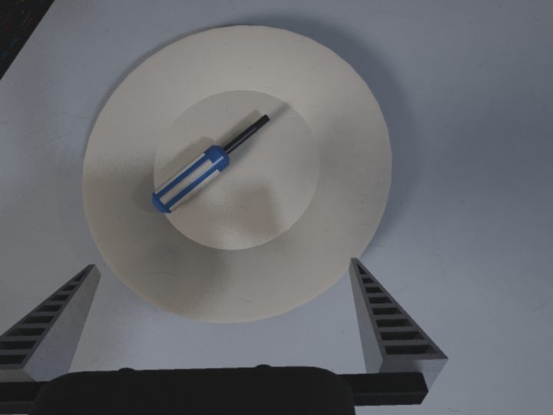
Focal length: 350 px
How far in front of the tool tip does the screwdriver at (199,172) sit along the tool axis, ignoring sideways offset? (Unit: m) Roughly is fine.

0.07

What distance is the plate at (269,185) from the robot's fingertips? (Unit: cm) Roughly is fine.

8

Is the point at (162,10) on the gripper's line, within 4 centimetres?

no

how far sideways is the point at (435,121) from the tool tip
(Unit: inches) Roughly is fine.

5 to the right

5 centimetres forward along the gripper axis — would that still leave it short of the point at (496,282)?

no

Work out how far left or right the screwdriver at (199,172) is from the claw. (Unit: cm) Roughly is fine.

2 to the left

